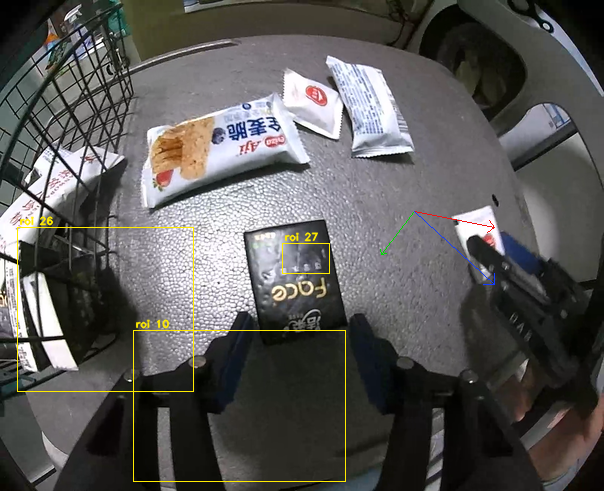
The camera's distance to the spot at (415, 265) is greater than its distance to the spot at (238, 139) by 2.8cm.
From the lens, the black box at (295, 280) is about 13.1cm away.
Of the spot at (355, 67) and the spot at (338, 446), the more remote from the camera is the spot at (355, 67).
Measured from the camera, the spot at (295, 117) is 15.6cm away.
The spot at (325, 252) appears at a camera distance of 13.7cm.
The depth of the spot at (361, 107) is 15.1cm.
